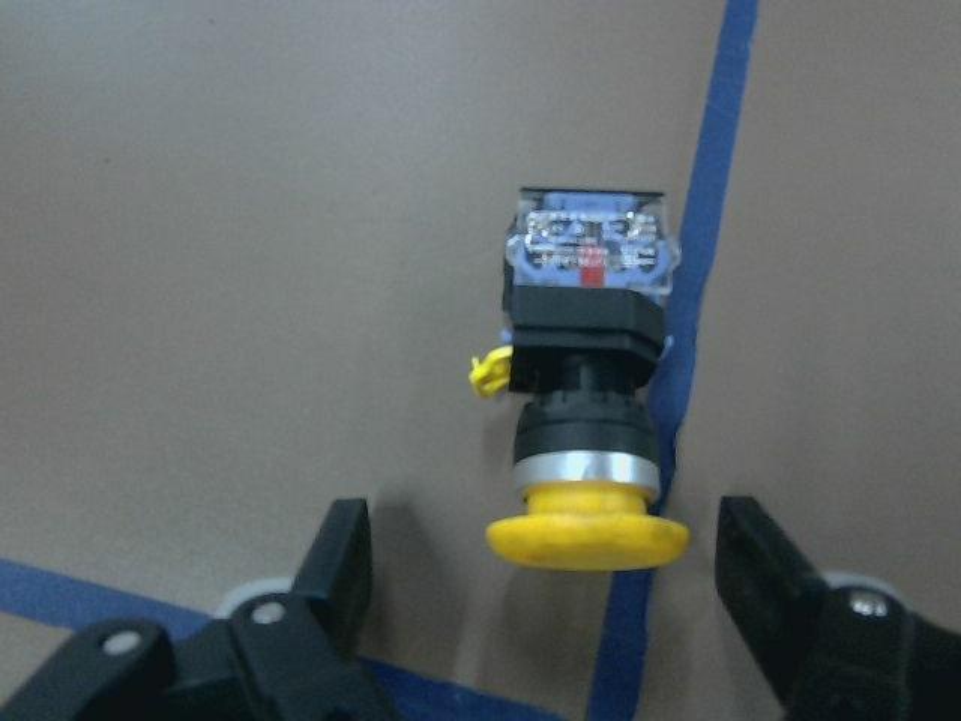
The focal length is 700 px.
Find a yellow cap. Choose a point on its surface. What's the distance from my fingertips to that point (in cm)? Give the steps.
Where the fingertips would meet: pixel (543, 528), depth ≈ 15.9 cm
Yellow cap: pixel (581, 524), depth ≈ 12.7 cm
Forward = object depth - fingertip depth = 12.7 - 15.9 = -3.2 cm
Right of the fingertips ≈ 0.5 cm
Down from the fingertips ≈ -0.8 cm
Distance = √(forward² + right² + down²) = √((-3.2)² + 0.5² + (-0.8)²) = 3.3 cm
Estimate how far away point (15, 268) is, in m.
0.17
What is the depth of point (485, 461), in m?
0.16
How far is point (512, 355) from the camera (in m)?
0.14
